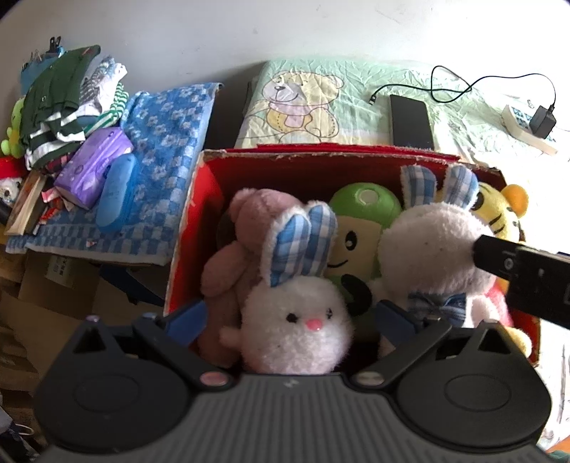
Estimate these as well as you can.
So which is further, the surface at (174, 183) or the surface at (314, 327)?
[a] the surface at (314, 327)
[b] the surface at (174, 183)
b
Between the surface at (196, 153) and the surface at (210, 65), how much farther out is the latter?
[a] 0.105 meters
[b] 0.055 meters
a
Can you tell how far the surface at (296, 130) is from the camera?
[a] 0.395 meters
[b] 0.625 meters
a
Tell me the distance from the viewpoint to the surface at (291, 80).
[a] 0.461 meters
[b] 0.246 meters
a
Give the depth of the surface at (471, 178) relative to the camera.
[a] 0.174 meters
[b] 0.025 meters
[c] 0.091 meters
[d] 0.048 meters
a
